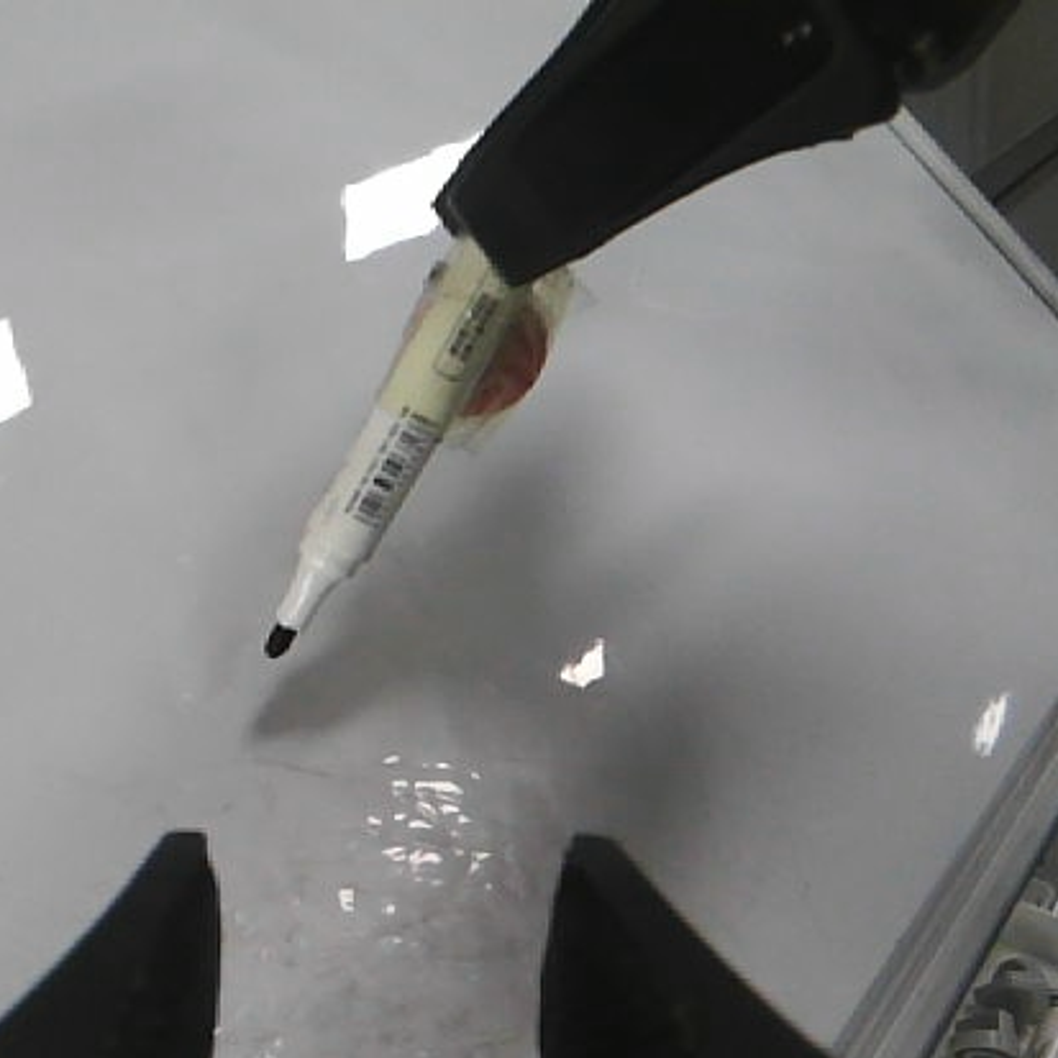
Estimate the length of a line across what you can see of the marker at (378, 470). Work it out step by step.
Real span ≈ 9.5 cm
Edge pixels: (277, 658), (490, 266)
Span in the image = √((490 − 277)² + (658 − 266)²) = 446 px
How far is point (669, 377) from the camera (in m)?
0.407
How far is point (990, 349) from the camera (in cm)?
52.1
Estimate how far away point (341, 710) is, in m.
0.286
